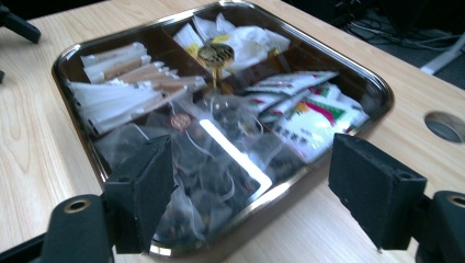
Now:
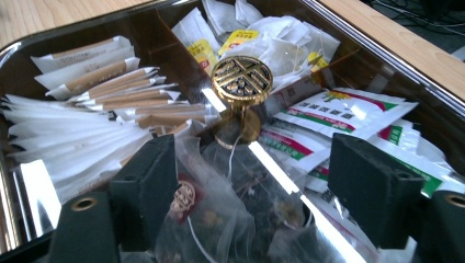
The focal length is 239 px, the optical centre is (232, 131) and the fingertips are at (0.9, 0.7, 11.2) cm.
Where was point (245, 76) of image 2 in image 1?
[218, 53]
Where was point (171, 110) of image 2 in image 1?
[174, 81]
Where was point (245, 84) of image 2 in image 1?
[218, 57]
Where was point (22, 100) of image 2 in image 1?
[76, 83]
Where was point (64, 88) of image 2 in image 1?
[102, 75]
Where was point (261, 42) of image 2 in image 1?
[233, 41]
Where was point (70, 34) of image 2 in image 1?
[103, 43]
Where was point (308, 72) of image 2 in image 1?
[266, 58]
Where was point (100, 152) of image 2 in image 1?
[129, 105]
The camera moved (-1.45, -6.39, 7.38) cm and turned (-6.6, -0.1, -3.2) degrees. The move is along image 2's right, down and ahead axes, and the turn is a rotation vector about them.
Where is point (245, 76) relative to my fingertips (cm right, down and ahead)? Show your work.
Match in image 1: (218, 53)
Lens distortion: small
Corrected for the turn = (218, 53) rotated by (6.6, 0.1, 3.2) degrees = (223, 21)
Disparity in y = 21 - 76 = -55 px
Pixels from centre = 21 - 131 = -110 px
Depth = (focal length · move down - pixels from centre · move ahead) / disparity = (239 · (-6.39) - (-110) · 7.38) / (-55) = (-1527.21 - (-811.8)) / (-55) = -715.41 / (-55) = 13.0 cm
Right of the camera = (x - centre x) · depth / focal length = (245 - 232) · 13.0 / 239 = 0.7 cm
Down from the camera = (y - centre y) · depth / focal length = (76 - 131) · 13.0 / 239 = -3.0 cm
From the fingertips = (right, down, depth) - fingertips = (0.7, -3.0, 13.0) - (0.9, 0.7, 11.2) = (-0.2, -3.7, 1.8) cm
Between the fingers? no
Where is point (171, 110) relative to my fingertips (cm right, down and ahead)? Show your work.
Match in image 1: (174, 81)
Lens distortion: small
Corrected for the turn = (174, 81) rotated by (6.6, 0.1, 3.2) degrees = (176, 48)
Disparity in y = 48 - 110 = -62 px
Pixels from centre = 48 - 131 = -83 px
Depth = (focal length · move down - pixels from centre · move ahead) / disparity = (239 · (-6.39) - (-83) · 7.38) / (-62) = (-1527.21 - (-612.54)) / (-62) = -914.67 / (-62) = 14.8 cm
Right of the camera = (x - centre x) · depth / focal length = (171 - 232) · 14.8 / 239 = -3.8 cm
Down from the camera = (y - centre y) · depth / focal length = (110 - 131) · 14.8 / 239 = -1.3 cm
From the fingertips = (right, down, depth) - fingertips = (-3.8, -1.3, 14.8) - (0.9, 0.7, 11.2) = (-4.7, -2.0, 3.6) cm
Between the fingers? no
